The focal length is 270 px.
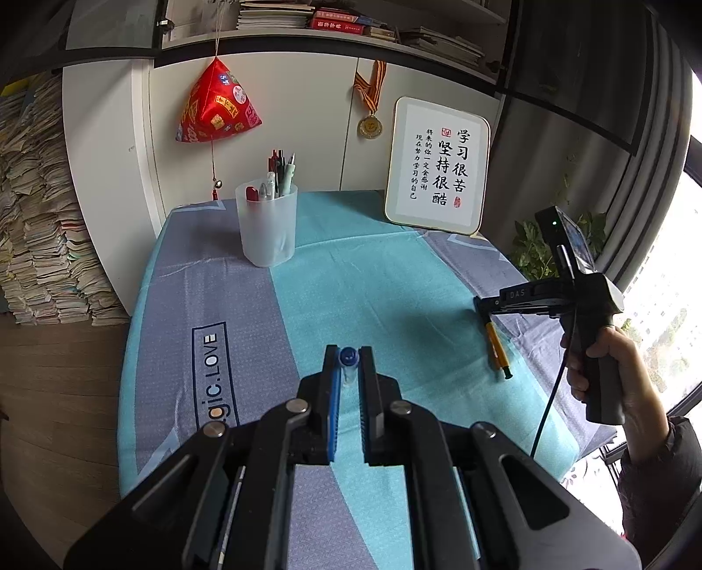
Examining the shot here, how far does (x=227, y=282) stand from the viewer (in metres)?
0.30

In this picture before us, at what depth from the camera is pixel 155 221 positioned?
1.880 feet

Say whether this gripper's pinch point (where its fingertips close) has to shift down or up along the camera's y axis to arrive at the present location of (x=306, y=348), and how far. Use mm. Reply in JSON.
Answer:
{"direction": "down", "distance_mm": 26}

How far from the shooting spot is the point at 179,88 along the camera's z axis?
39.9cm

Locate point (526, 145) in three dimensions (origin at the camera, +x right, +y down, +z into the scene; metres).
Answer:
(0.598, -0.483, 0.690)

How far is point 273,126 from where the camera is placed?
1.850 ft

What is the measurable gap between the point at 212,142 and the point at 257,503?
0.71 meters

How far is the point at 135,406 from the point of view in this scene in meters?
0.17

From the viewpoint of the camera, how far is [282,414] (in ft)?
0.24

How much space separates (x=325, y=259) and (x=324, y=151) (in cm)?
44.1

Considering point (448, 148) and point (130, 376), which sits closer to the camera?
point (130, 376)

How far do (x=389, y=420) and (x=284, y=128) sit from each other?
0.69m

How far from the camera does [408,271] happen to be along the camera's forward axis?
36.6 cm

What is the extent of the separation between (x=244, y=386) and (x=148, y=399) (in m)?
0.10

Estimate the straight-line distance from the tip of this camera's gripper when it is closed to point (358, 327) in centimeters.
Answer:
15.4

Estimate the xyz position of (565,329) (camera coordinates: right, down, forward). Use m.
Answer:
(0.203, 0.041, 0.195)

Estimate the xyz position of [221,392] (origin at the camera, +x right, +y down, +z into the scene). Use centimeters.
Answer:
(-11.5, 9.4, 20.3)

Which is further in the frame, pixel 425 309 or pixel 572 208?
pixel 572 208

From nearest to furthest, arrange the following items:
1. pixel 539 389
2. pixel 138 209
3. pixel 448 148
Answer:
pixel 539 389 < pixel 448 148 < pixel 138 209

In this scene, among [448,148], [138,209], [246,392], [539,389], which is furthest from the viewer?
[138,209]

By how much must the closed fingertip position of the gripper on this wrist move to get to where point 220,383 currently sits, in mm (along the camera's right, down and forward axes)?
(-118, 53, 79)

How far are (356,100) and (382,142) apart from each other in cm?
15.0

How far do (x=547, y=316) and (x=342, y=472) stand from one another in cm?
36.6

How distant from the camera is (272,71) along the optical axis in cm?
46.0

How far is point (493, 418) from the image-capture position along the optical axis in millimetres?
217

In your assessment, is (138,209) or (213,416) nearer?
(213,416)

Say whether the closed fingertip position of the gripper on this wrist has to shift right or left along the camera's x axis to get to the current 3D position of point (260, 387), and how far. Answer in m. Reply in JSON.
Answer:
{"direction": "left", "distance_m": 0.081}
